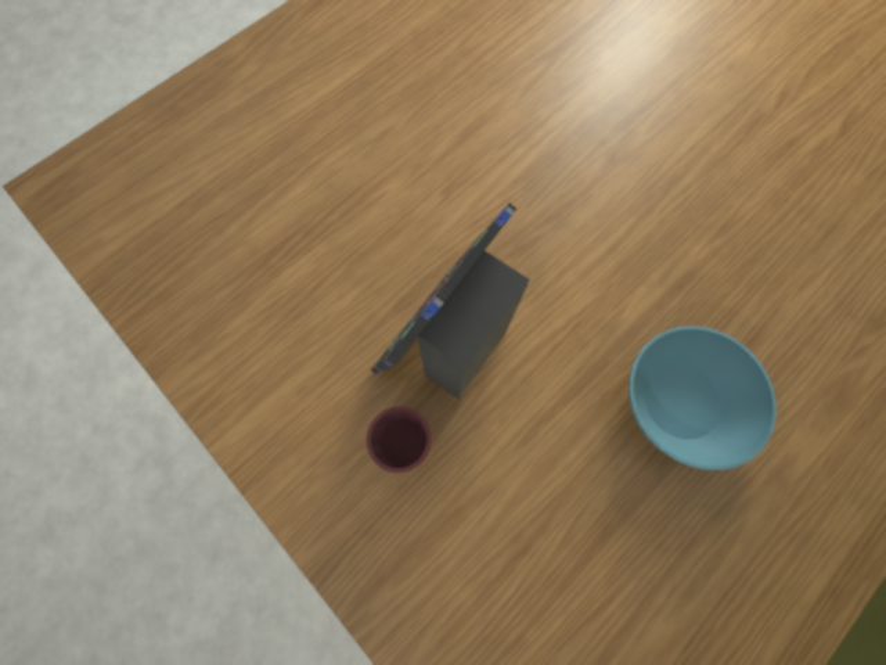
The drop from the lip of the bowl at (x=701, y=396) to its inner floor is 4 cm.
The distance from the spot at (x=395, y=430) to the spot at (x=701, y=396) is 32 cm.
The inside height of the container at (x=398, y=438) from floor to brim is 5 cm.
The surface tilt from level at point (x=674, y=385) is 0 deg.
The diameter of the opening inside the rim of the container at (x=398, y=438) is 5 cm.
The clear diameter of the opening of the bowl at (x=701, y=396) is 13 cm.
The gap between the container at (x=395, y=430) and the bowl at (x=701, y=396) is 19 cm.
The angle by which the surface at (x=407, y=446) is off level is 0 deg.
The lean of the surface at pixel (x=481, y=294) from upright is 90 deg.
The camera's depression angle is 73 deg.
